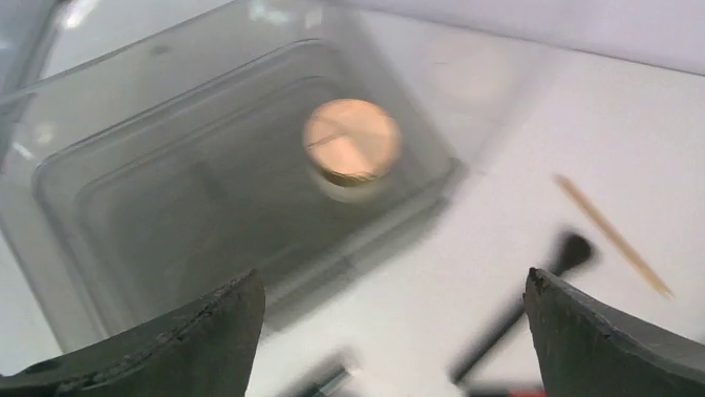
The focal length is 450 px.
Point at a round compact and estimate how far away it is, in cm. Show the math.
Pixel: (351, 132)
Edge pixels: (327, 103), (378, 179)
Size in the image = √((378 - 327)² + (179 - 103)²) = 92 px
Real size ≈ 5.9 cm
Distance from the camera = focal length × real size / size in the image = 450 × 5.9 / 92 = 28.9 cm
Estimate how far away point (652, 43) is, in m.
0.502
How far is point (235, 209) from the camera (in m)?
0.414
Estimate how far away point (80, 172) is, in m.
0.336
